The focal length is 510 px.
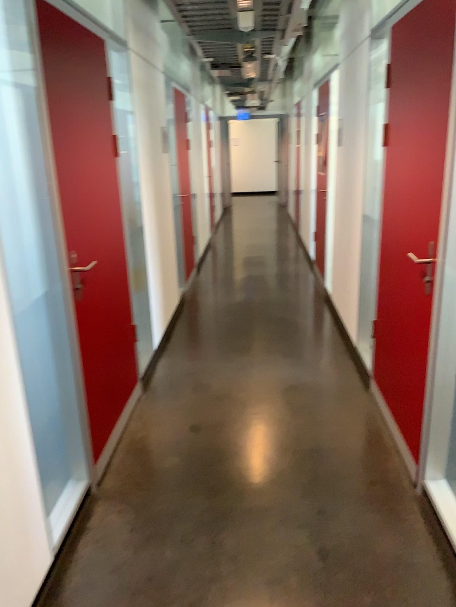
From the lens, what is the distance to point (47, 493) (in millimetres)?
1905

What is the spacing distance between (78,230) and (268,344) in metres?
2.27

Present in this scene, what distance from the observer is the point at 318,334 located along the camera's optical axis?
4.27 m

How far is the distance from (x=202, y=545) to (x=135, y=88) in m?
2.66

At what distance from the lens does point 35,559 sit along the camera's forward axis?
172 cm

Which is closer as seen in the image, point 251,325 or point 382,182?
point 382,182

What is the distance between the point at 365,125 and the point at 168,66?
196 centimetres

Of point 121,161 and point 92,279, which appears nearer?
point 92,279

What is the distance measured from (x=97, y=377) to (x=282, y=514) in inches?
42.1

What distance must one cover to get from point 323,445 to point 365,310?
122 cm

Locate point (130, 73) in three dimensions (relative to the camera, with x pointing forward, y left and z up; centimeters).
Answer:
(307, 58, 135)

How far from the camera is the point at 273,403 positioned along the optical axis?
10.5 feet

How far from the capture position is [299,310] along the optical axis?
4867 millimetres

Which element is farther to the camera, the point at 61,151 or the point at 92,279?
the point at 92,279

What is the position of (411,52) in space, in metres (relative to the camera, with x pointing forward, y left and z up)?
(2.27, -0.82, 1.09)

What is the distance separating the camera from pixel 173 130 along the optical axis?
4.71 meters

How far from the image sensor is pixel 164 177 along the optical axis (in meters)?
4.20

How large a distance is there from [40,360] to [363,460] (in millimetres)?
1644

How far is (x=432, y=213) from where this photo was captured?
7.23ft

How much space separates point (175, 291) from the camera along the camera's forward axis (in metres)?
4.74

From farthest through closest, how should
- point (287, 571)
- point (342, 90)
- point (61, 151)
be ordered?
1. point (342, 90)
2. point (61, 151)
3. point (287, 571)

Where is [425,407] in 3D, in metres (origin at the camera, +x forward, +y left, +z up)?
(2.29, -0.90, -0.50)

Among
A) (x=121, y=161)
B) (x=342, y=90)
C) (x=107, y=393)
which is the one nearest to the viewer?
(x=107, y=393)
